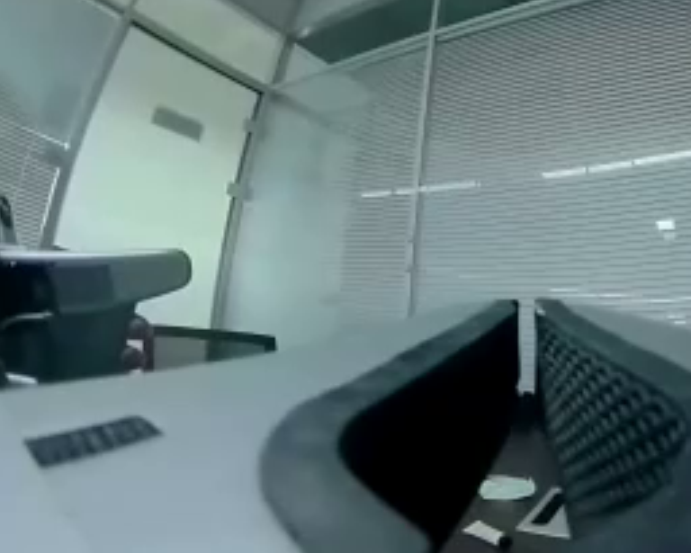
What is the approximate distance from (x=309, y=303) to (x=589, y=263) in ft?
4.151

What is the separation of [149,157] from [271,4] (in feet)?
4.268

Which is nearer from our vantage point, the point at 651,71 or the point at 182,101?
the point at 651,71

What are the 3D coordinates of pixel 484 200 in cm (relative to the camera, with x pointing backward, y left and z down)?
(-138.9, -47.7, -24.8)

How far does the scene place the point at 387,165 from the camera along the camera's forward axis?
174.7 cm

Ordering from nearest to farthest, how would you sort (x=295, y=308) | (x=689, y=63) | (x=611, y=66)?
1. (x=689, y=63)
2. (x=611, y=66)
3. (x=295, y=308)

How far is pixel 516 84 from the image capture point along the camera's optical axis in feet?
4.284

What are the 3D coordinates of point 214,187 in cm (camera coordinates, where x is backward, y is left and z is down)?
(-248.7, 77.0, -47.0)

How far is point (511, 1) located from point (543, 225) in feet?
3.321

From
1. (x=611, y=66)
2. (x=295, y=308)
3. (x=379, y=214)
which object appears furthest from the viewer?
(x=295, y=308)

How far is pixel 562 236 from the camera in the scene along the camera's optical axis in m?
1.176

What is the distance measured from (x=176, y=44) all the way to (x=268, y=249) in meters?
1.252

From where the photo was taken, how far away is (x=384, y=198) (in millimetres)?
1741

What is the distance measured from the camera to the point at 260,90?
254.0 cm

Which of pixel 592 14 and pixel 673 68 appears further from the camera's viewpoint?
pixel 592 14

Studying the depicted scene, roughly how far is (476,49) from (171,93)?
1720 mm

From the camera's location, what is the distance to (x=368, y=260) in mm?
1770

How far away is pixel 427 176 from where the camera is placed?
5.196ft

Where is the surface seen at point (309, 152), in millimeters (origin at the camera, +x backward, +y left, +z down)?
(-2168, 211, -624)

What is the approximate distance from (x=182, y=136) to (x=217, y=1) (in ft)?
2.891

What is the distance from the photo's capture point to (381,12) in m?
2.014

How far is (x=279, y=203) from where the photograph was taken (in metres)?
2.294
